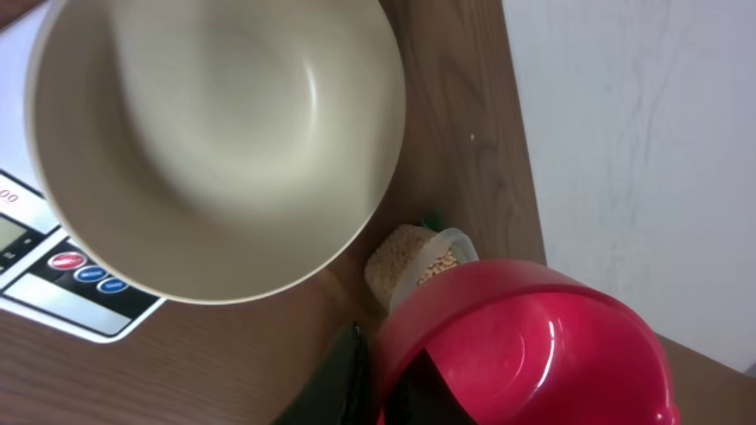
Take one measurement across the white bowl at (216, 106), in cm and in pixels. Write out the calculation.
Physical span ≈ 16.4 cm
Opposite edges: (33, 151), (398, 151)
Apparent span = 398 - 33 = 365 px
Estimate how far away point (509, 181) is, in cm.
57.0
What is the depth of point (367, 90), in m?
0.216
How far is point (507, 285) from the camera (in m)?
0.083
